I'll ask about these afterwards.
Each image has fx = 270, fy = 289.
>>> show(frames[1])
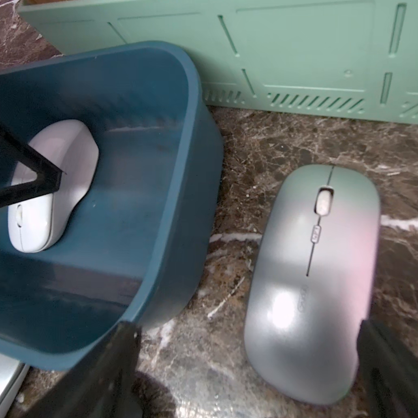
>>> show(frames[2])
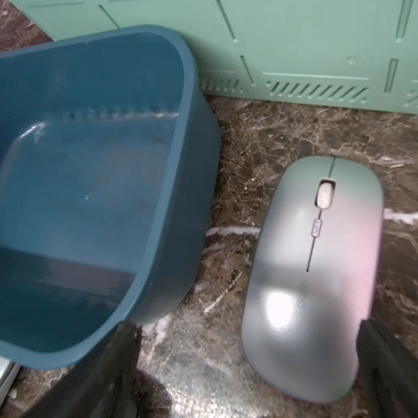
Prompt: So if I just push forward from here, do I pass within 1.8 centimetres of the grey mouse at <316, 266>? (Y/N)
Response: N

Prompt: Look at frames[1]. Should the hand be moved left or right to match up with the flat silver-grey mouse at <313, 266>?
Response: right

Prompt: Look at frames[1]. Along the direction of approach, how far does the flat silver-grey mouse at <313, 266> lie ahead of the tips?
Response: 3.9 centimetres

